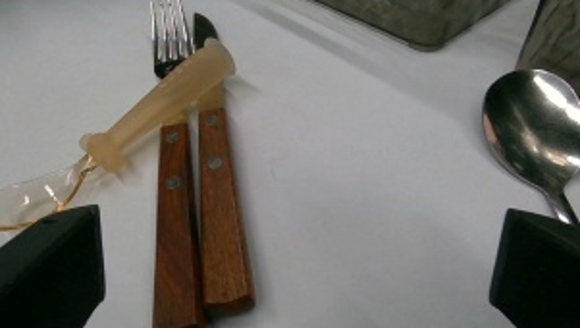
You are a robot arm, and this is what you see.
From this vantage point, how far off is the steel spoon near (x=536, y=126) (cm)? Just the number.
17
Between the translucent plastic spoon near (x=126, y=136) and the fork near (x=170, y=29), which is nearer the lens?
translucent plastic spoon
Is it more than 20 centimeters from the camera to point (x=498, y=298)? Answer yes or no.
No.
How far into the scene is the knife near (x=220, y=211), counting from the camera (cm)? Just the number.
15
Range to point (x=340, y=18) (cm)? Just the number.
25
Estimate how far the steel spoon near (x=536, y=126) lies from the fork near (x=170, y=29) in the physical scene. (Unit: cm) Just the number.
20
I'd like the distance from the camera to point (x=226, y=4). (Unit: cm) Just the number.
28
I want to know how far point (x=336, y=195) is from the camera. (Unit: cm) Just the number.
16
